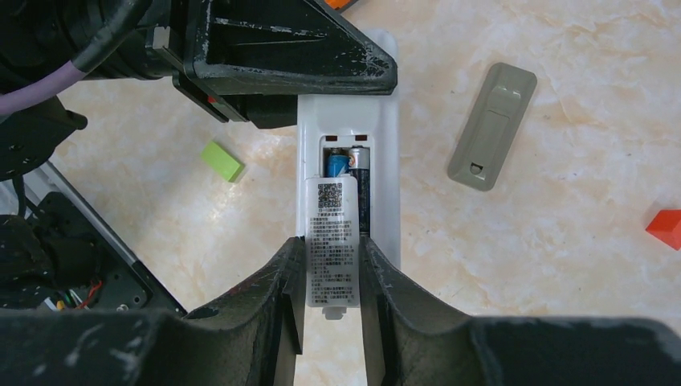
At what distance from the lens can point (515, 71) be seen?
35.4cm

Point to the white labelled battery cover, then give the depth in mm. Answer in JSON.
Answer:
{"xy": [329, 242], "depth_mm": 148}

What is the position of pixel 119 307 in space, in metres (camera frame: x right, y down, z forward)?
(-0.272, 0.138, 0.422)

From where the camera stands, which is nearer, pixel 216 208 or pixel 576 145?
pixel 576 145

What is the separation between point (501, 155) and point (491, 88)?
7.1 centimetres

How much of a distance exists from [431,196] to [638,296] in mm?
223

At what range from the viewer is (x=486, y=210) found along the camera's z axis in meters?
0.368

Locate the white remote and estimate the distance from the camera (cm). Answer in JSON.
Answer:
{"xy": [347, 137], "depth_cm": 15.7}

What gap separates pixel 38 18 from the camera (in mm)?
162

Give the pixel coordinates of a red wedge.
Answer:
[665,227]

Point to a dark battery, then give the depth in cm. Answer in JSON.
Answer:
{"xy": [358, 176], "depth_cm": 15.5}

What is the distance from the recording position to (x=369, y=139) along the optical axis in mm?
156

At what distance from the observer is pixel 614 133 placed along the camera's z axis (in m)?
0.352

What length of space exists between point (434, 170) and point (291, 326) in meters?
0.313

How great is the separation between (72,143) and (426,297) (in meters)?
0.541

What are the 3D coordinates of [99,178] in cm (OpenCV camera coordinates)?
(-31.5, -2.1, 44.8)

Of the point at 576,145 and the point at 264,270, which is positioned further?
the point at 576,145

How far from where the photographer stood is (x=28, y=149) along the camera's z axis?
19.3 cm

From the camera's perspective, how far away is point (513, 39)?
37.4 centimetres

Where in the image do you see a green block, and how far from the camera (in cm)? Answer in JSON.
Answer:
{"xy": [222, 161], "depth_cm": 40.7}

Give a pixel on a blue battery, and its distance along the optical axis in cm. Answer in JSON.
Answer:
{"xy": [336, 165], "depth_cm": 15.5}

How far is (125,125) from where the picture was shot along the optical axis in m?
0.446
